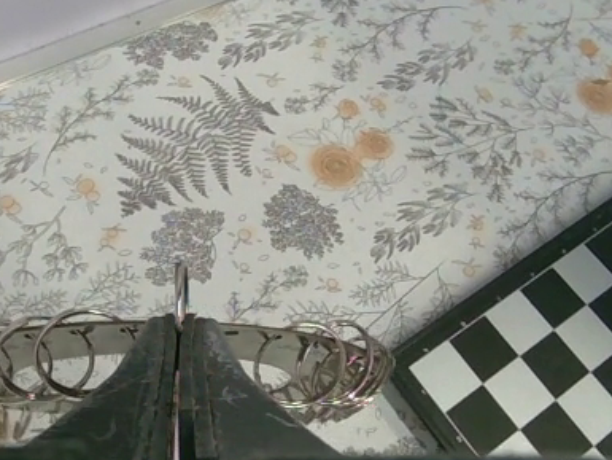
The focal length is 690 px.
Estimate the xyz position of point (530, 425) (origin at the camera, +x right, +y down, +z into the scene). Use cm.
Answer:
(14.3, 12.8, 46.8)

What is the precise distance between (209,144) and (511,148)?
0.826ft

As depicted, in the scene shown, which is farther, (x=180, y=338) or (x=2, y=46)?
(x=2, y=46)

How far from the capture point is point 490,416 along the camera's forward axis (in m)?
0.464

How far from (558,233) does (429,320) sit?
0.455ft

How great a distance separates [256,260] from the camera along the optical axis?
49.5 centimetres

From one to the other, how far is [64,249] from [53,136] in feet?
0.314

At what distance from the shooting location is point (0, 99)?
502 millimetres

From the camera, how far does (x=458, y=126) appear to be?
1.959 feet

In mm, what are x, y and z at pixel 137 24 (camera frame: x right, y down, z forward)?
(-143, -174, 567)

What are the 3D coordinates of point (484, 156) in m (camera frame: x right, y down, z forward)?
(0.141, -0.059, 0.588)

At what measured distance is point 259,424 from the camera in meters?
0.086

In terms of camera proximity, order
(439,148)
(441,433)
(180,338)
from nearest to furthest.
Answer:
(180,338) → (441,433) → (439,148)

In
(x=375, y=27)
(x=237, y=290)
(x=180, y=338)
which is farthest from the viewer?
(x=375, y=27)

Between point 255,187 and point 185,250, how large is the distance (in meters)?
0.077

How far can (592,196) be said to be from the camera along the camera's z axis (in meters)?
0.596

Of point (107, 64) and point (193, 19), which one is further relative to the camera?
point (193, 19)

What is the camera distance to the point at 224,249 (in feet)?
1.616

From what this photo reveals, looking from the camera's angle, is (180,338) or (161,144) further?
(161,144)

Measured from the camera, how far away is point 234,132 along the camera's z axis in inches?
21.28

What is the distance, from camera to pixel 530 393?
0.479m

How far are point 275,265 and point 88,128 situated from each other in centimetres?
17.9

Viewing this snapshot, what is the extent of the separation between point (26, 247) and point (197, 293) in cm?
12.5
